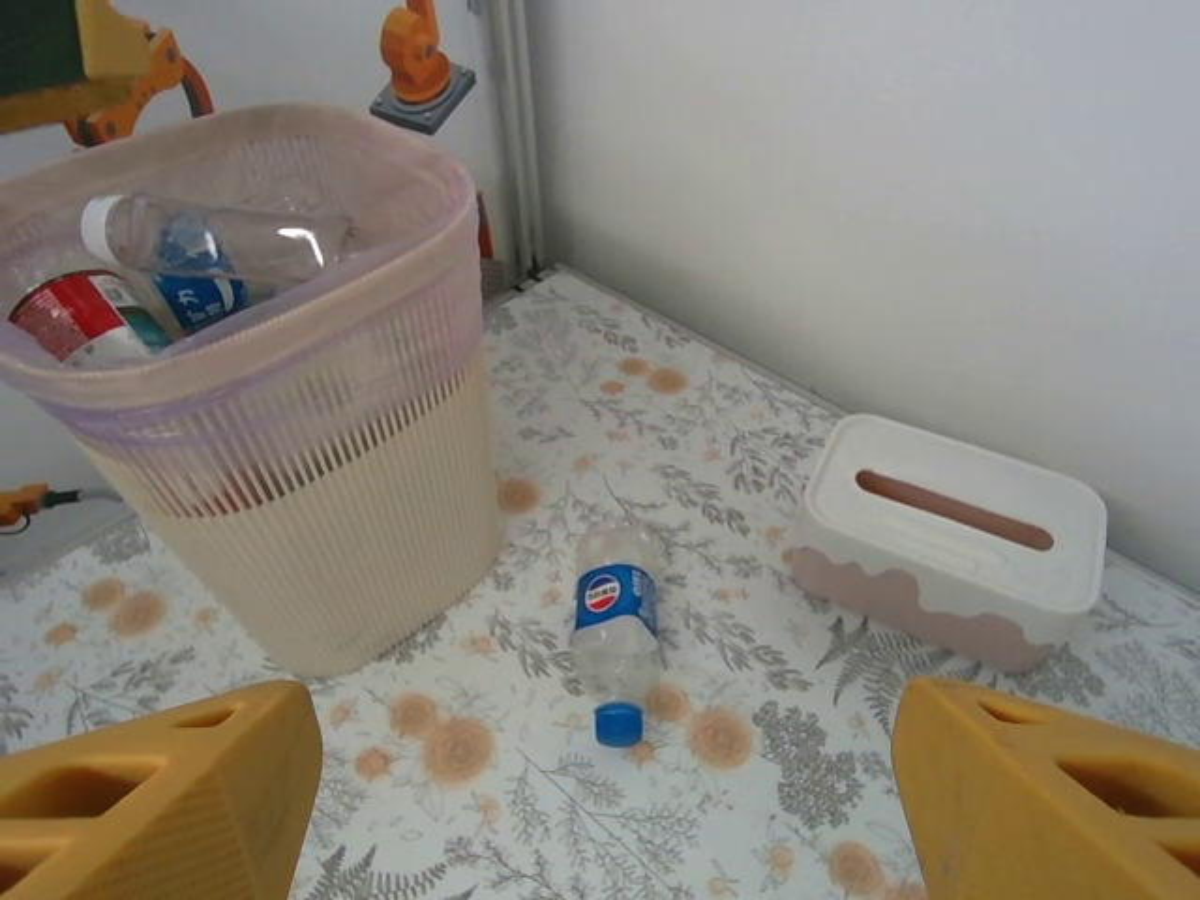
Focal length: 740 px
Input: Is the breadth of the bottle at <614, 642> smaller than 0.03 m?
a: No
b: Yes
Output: a
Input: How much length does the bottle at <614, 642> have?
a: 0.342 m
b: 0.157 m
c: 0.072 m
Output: b
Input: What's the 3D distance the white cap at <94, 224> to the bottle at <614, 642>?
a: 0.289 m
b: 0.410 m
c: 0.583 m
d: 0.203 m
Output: b
